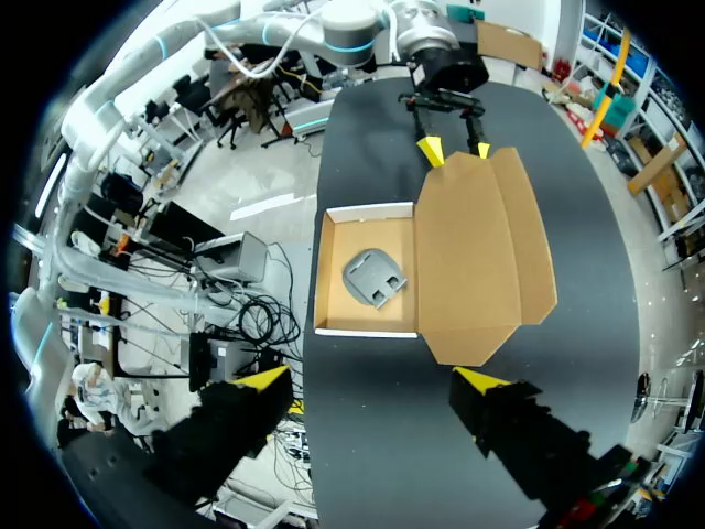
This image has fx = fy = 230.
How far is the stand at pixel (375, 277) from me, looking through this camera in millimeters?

about 342 mm

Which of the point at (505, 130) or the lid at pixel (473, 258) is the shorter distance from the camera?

the lid at pixel (473, 258)

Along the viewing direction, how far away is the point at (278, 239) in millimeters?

about 1366 mm

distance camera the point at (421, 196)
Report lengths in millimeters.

about 324 mm

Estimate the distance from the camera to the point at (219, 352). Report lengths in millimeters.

about 874 mm

